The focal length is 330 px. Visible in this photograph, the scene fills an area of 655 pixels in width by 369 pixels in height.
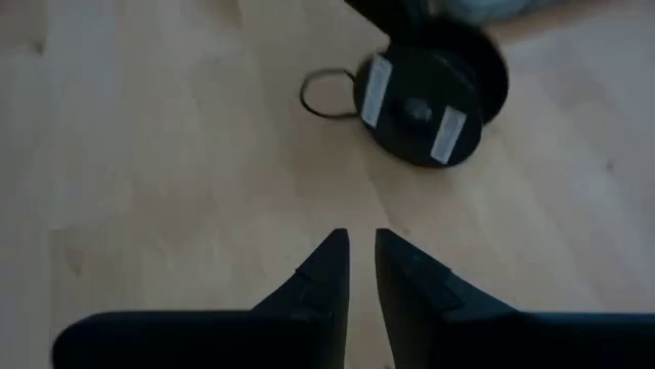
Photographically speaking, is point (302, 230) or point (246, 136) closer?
point (302, 230)

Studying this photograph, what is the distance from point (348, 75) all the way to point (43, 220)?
0.632 ft

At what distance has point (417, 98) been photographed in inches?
6.21

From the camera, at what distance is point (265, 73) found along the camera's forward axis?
21.4cm

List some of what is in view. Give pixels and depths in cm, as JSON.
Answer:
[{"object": "spool", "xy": [425, 97], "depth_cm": 15.6}]

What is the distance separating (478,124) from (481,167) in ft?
0.156

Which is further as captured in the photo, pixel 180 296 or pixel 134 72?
pixel 134 72

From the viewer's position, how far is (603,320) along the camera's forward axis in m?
0.035

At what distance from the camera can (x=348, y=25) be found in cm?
23.1

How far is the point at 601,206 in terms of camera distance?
184 millimetres

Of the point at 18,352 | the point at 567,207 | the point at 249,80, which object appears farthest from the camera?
the point at 249,80

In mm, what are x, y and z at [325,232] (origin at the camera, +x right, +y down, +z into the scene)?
(-2, 24, 176)

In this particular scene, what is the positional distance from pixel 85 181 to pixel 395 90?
0.578 feet

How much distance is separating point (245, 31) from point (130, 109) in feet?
0.298

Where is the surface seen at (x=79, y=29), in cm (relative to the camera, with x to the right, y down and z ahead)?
(-17.2, -10.8, 22.6)

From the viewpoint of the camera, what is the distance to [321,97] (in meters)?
0.208

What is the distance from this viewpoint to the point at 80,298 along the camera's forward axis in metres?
0.162

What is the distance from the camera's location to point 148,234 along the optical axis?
17.4 centimetres
